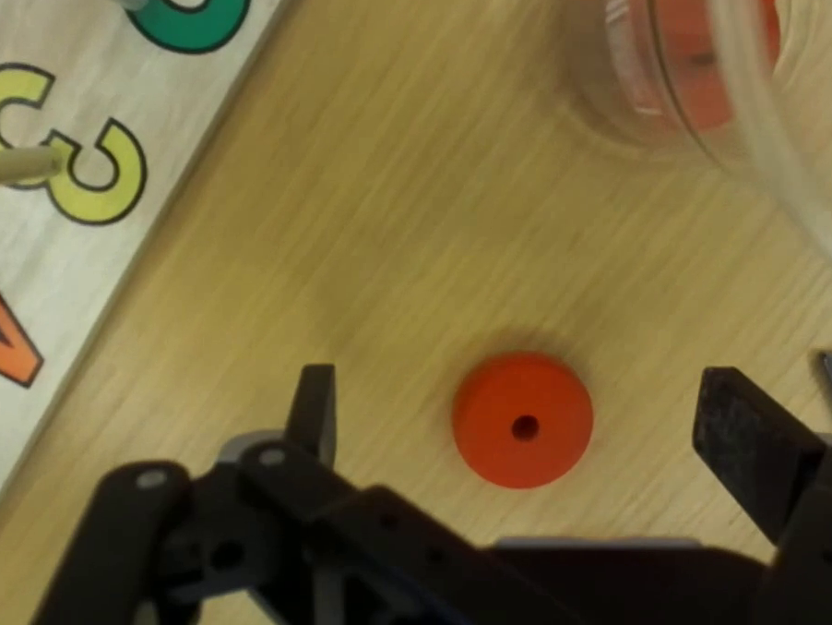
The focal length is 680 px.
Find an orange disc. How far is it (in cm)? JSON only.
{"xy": [521, 402], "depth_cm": 17.6}
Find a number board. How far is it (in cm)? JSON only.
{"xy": [87, 77], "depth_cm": 14.7}
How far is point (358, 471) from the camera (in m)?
0.188
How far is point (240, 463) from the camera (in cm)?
11.4
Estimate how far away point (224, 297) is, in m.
0.173
